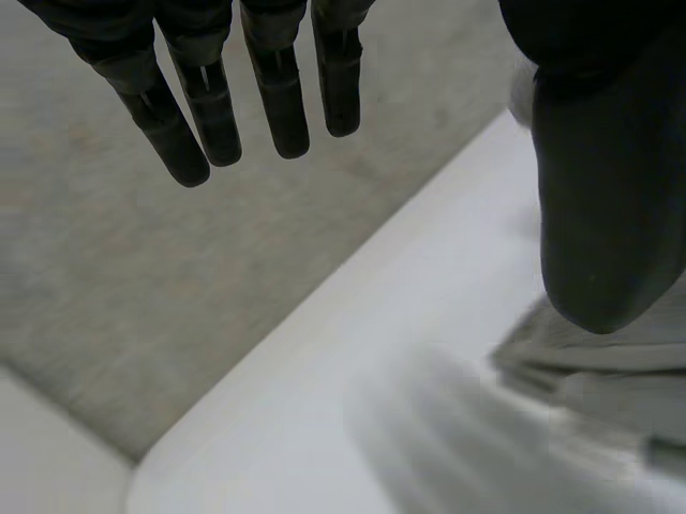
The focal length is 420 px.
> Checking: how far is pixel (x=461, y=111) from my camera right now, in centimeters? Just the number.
75.6
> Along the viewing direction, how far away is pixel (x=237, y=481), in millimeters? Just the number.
446
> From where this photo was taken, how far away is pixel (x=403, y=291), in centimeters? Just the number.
52.1
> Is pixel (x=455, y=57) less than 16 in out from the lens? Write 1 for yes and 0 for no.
0
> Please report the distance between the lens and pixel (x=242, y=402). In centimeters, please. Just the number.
57.9
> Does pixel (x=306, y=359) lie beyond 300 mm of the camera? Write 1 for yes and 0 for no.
1
